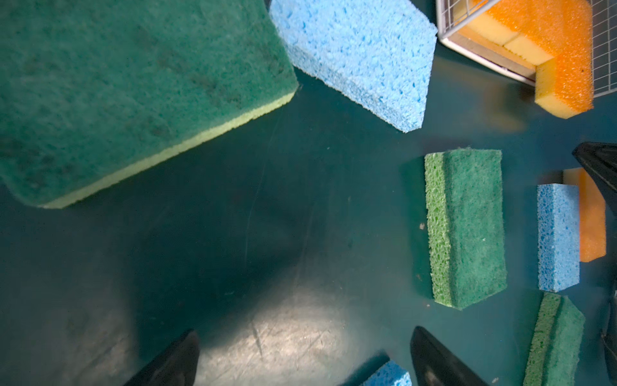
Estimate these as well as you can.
Q1. Depth estimate for point (114, 253), please.
A1. approx. 9.3 cm

Q2. Tell me the distance from the viewpoint to point (49, 175).
A2. approx. 7.2 cm

Q3. What is the depth value of point (299, 237)?
A3. approx. 13.0 cm

Q4. the depth at point (162, 183)?
A4. approx. 10.0 cm

Q5. Camera-to-point (284, 229) range?
A5. approx. 12.6 cm

Q6. What's the range from the camera to point (549, 312)?
A6. approx. 25.0 cm

Q7. Taking 20 cm as the threshold, is point (268, 19) beyond it from the camera? True or false?
A7. false

Q8. In three-dimensional space, how far apart are point (268, 19) and point (162, 183)?
A8. approx. 8.6 cm

